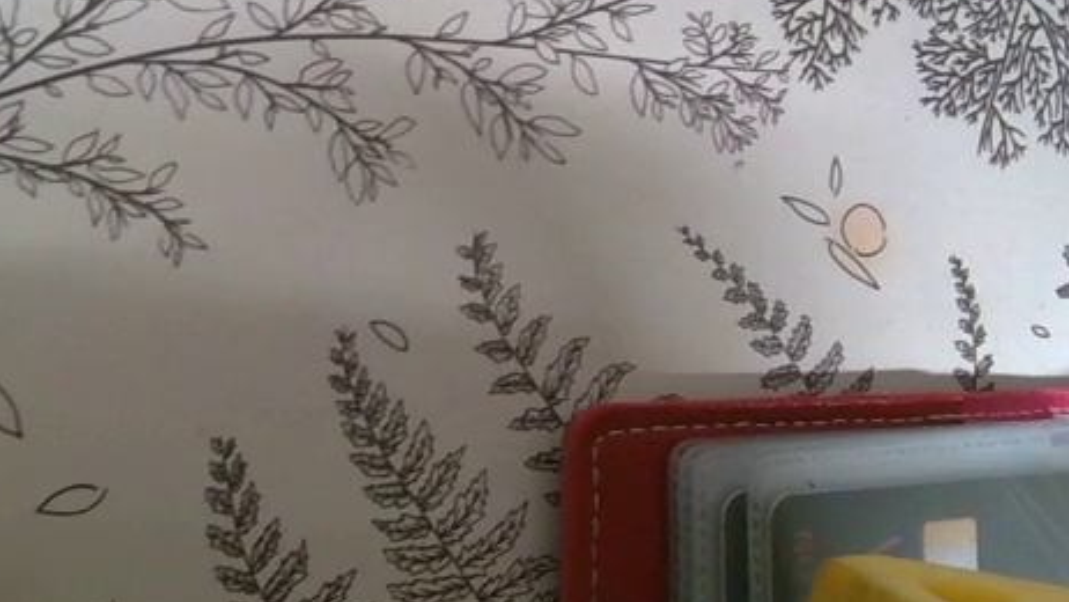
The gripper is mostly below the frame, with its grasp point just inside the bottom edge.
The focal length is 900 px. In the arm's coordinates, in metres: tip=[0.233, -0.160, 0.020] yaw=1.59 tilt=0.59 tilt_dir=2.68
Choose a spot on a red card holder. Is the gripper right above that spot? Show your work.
Red card holder: at (618, 445)
Spot straight below the gripper: (400, 564)
Error right in the image: about 0.023 m
Error up in the image: about 0.014 m
Image right, in the arm's axes = (cos(yaw), sin(yaw)) = (cos(1.59), sin(1.59)) = (-0.019, 1.000)
Image up, in the arm's axes = (-sin(yaw), cos(yaw)) = (-1.000, -0.019)
Move = error right * image right + error up * image up = 0.023 * (-0.019, 1.000) + 0.014 * (-1.000, -0.019) = (-0.014, 0.023) m
Goal = tip + move = (0.233, -0.160) + (-0.014, 0.023) = (0.219, -0.137) m
Distance to move = sqrt((-0.014)^2 + 0.023^2) = 0.027 m
Lined up (within 0.02 m)? 0.027 >= 0.02, so no
